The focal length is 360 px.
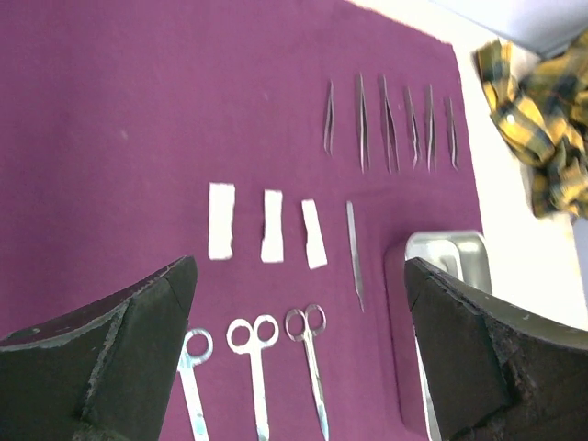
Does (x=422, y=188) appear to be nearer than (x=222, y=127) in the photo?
No

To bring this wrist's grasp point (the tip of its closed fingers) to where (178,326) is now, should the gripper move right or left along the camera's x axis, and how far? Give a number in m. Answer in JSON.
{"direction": "left", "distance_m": 0.044}

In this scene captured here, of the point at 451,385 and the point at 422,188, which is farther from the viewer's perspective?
the point at 422,188

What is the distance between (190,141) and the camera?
13.41 inches

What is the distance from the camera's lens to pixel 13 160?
26.9cm

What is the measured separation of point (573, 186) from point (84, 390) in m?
0.744

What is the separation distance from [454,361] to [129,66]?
0.348 meters

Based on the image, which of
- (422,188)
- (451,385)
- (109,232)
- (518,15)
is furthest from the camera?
(518,15)

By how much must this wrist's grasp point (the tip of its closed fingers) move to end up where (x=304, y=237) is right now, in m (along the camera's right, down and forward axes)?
(0.005, -0.001, 0.239)

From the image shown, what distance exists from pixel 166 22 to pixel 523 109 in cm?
60.3

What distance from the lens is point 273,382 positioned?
0.345m

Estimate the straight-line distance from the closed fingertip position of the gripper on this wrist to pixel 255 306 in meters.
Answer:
0.214

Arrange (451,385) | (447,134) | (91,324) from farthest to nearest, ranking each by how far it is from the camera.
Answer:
(447,134) → (451,385) → (91,324)

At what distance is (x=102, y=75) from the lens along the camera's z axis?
1.018 ft

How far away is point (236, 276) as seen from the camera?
344 mm

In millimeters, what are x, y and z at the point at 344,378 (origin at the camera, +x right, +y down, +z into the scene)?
(49, 170, 386)

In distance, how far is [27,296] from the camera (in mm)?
260

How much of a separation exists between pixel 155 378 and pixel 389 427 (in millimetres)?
379

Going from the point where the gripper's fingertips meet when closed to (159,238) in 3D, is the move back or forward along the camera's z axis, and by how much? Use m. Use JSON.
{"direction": "forward", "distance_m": 0.164}

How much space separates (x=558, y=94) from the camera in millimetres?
645

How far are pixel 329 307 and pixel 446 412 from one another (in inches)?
11.29

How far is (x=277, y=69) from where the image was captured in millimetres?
404

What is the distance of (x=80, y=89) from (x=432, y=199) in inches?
17.02

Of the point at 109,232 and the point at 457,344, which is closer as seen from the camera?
the point at 457,344

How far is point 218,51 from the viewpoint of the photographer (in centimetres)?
37.0

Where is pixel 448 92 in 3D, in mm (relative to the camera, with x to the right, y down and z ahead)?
(238, -204, 565)

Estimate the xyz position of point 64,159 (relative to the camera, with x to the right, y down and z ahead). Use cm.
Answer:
(-18.8, -5.0, 28.6)
